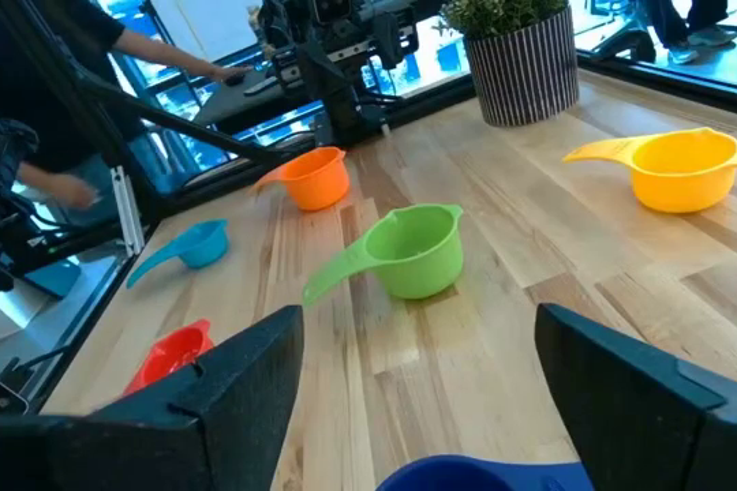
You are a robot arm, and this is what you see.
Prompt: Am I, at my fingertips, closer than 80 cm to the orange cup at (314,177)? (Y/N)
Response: Y

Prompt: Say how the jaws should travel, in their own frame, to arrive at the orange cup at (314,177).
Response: left: 9.2 cm, down: 5.3 cm, forward: 43.0 cm

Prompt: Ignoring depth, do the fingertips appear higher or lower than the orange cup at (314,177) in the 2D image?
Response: lower

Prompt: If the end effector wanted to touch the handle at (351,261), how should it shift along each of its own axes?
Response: left: 3.5 cm, down: 8.0 cm, forward: 23.3 cm

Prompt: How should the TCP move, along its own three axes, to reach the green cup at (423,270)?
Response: right: 2.1 cm, down: 7.9 cm, forward: 21.2 cm

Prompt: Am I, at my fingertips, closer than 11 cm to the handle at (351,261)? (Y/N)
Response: N

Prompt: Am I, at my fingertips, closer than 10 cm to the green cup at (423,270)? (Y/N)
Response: N

